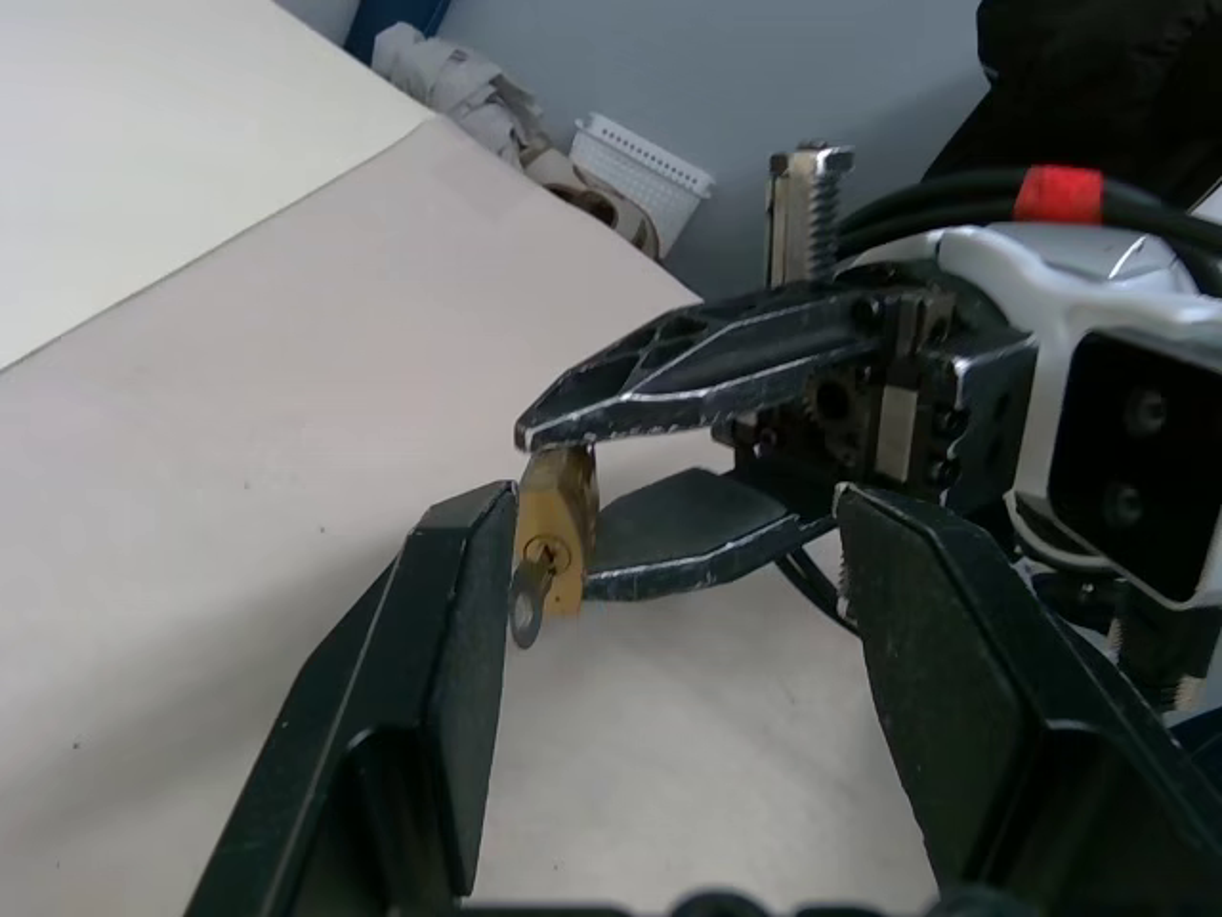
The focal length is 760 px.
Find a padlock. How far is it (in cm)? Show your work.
Pixel: (554, 543)
Edges: (548, 610), (563, 447)
Apparent size = √((563 - 548)² + (610 - 447)²) = 164 px
True size ≈ 2.6 cm
Depth = focal length × true size / apparent size = 760 × 2.6 / 164 = 12.0 cm
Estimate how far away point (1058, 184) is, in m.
0.145
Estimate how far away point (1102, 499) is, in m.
0.134
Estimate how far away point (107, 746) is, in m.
0.173
